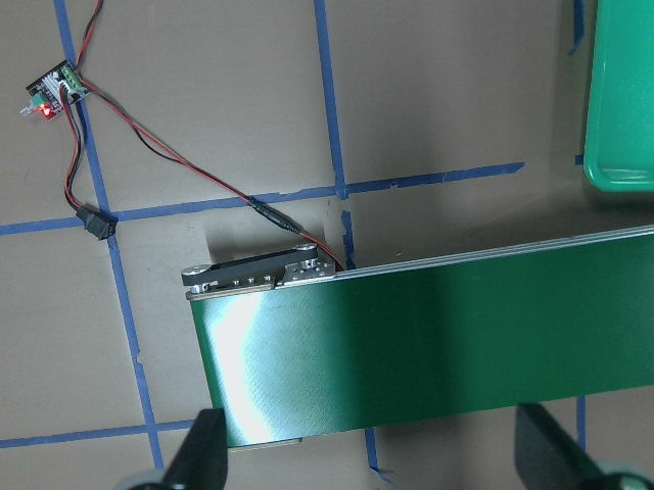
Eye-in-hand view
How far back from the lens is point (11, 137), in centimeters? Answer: 46.2 cm
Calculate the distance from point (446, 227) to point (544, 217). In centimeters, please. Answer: 10.2 cm
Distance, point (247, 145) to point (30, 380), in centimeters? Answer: 35.0 cm
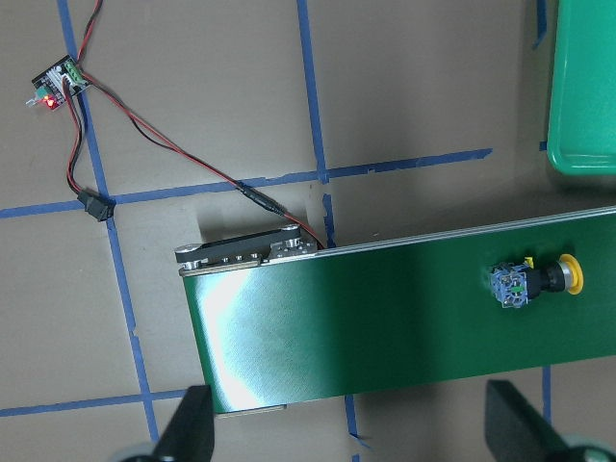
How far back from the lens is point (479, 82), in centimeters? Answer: 47.3 cm
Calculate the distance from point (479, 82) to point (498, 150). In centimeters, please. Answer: 7.6 cm
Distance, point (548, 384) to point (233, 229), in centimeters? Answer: 42.1 cm
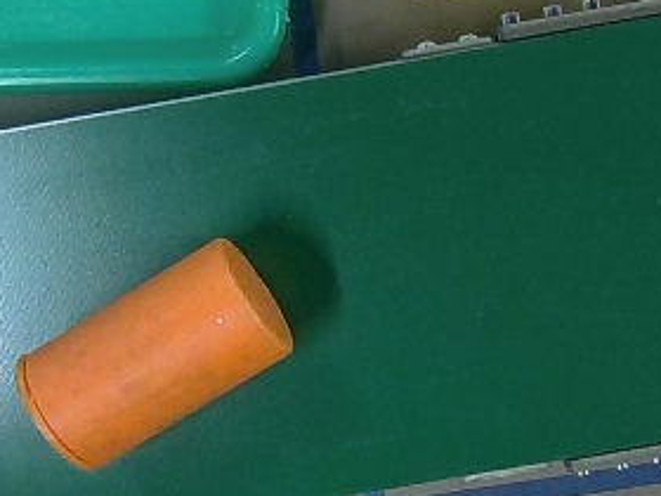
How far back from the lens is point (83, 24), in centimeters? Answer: 46.1 cm
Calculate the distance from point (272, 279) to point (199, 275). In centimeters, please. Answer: 3.3 cm
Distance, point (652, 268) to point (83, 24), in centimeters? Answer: 24.4 cm
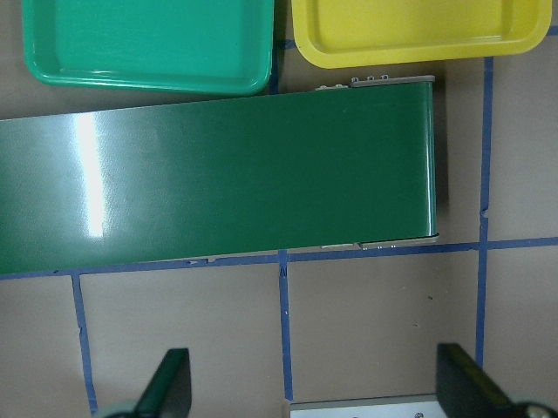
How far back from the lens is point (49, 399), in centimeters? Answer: 50.3 cm
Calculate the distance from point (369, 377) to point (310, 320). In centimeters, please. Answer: 10.7 cm
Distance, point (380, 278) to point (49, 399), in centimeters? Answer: 43.7 cm
